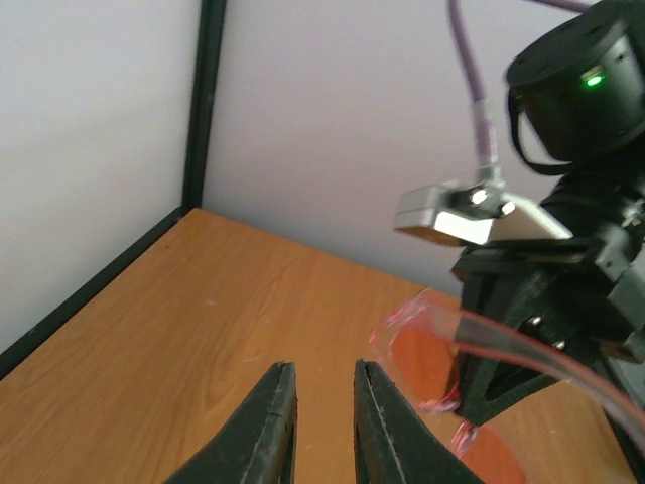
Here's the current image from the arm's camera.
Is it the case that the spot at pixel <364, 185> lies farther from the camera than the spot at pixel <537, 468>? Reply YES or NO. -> YES
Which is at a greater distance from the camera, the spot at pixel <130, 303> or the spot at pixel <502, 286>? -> The spot at pixel <130, 303>
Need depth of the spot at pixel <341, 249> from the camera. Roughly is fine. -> 75 centimeters
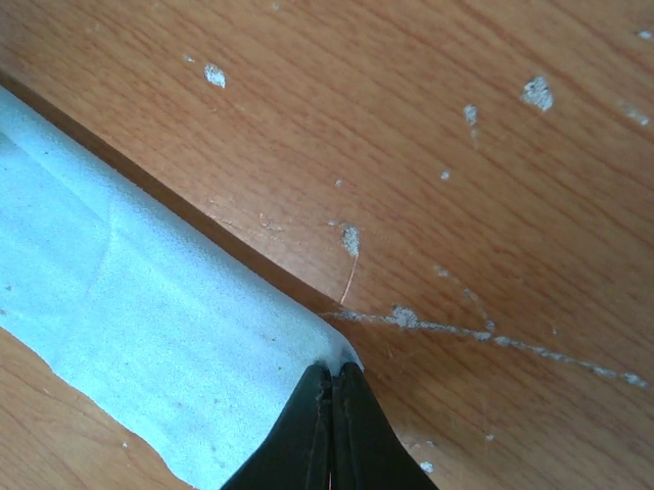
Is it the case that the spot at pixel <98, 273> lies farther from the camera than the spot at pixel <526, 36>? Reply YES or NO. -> YES
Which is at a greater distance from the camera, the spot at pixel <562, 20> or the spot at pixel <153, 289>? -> The spot at pixel <153, 289>
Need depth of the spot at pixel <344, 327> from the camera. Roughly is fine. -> 9 centimeters
